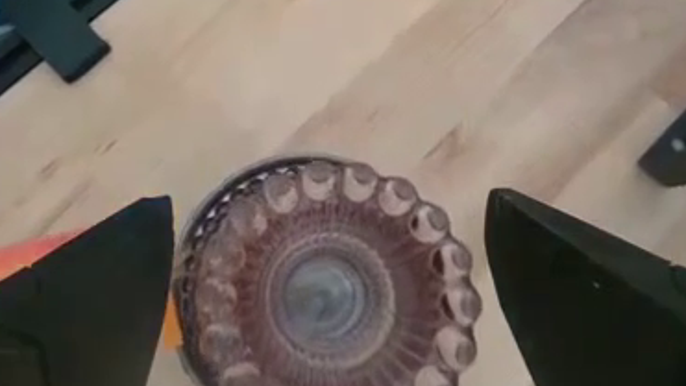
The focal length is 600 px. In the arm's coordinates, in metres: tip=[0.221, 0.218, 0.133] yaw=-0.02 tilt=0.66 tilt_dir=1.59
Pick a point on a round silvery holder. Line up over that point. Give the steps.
Round silvery holder: pixel (326, 296)
Where the gripper would land: (333, 215)
Gap right in the image ≈ -0.003 m
Gap up in the image ≈ -0.014 m
Image right, in the arm's axes = (cos(yaw), sin(yaw)) = (cos(-0.02), sin(-0.02)) = (1.000, -0.020)
Image up, in the arm's axes = (-sin(yaw), cos(yaw)) = (0.020, 1.000)
Move = gap right × image right + gap up × image up = -0.003 × (1.000, -0.020) + (-0.014) × (0.020, 1.000) = (-0.003, -0.014) m
Goal = tip + move = (0.221, 0.218) + (-0.003, -0.014) = (0.218, 0.204) m
Length of the move = √((-0.003)² + (-0.014)²) = 0.014 m
Lined up already (within 0.02 m)? 0.014 < 0.02, so yes
